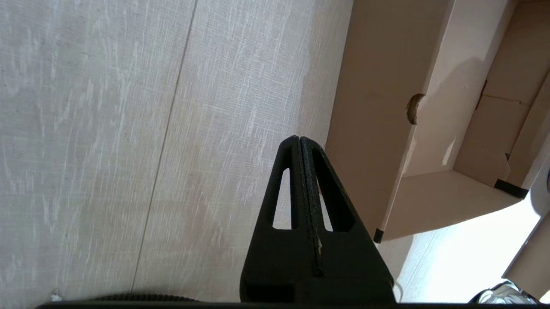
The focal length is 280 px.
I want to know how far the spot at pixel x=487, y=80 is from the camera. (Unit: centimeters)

44.3 centimeters

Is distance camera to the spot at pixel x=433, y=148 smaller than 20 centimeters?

no

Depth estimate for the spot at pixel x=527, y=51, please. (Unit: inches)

15.8 inches

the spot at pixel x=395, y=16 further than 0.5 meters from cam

no

